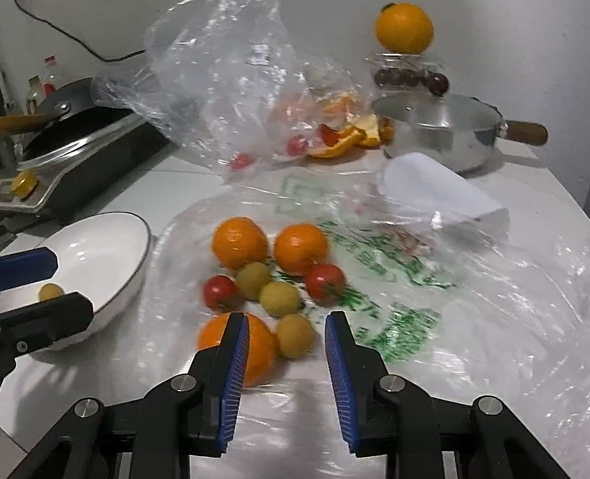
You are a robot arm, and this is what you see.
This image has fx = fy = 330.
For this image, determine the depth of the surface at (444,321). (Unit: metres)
Close to 0.179 m.
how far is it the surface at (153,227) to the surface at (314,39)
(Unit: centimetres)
Roughly 47.3 cm in a straight line.
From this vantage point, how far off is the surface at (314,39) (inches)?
Looks like 21.8 in.
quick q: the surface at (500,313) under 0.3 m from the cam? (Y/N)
Y
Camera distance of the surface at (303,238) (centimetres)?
22.9 cm or so.
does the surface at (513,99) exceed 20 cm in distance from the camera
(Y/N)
Y
